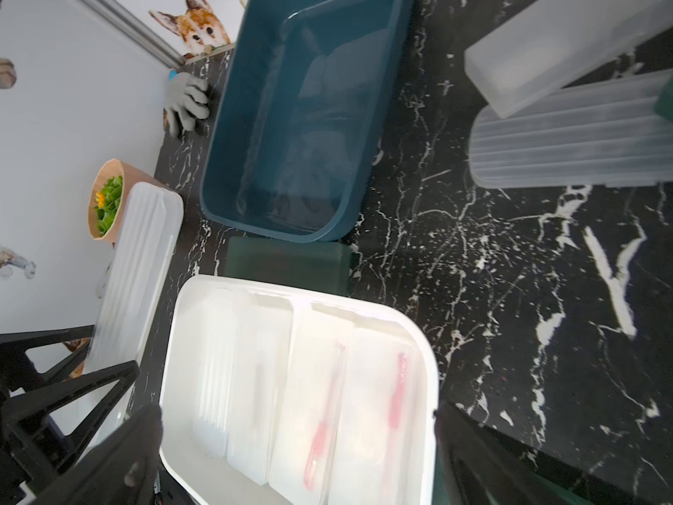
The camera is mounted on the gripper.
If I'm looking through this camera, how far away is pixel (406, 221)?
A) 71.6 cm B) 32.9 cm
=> B
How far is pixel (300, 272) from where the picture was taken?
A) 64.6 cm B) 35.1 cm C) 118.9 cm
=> B
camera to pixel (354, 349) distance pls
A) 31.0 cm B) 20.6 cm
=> A
